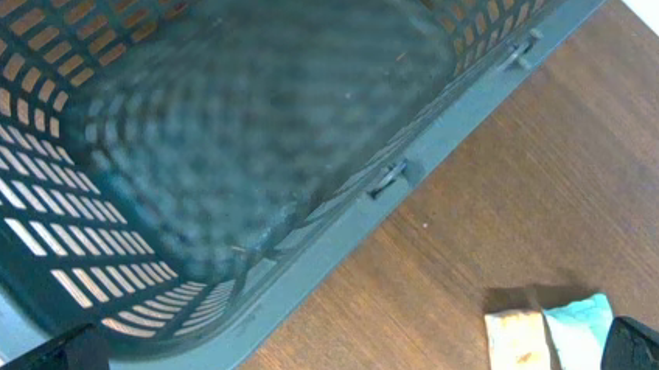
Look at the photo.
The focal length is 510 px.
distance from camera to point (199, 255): 48 cm
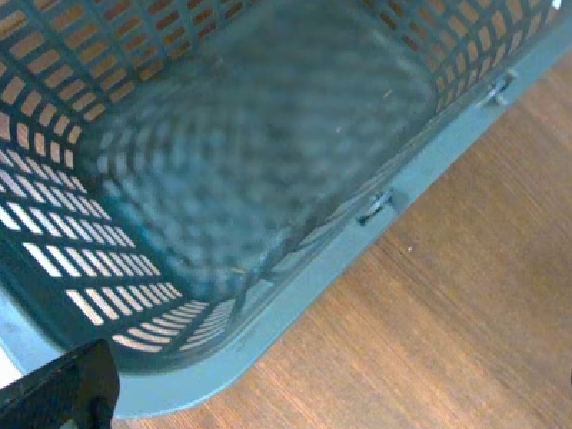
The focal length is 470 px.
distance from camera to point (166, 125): 51 cm
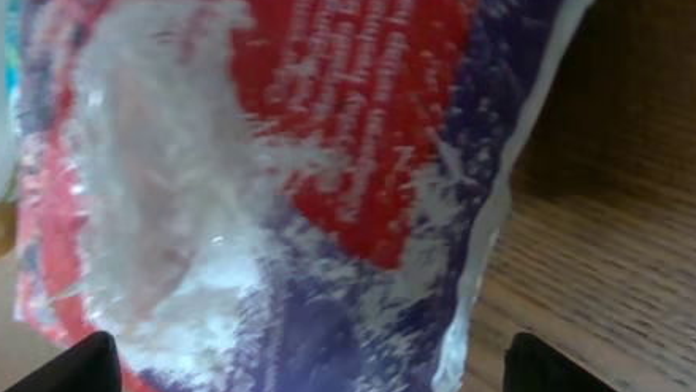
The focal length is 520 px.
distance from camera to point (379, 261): 9 cm
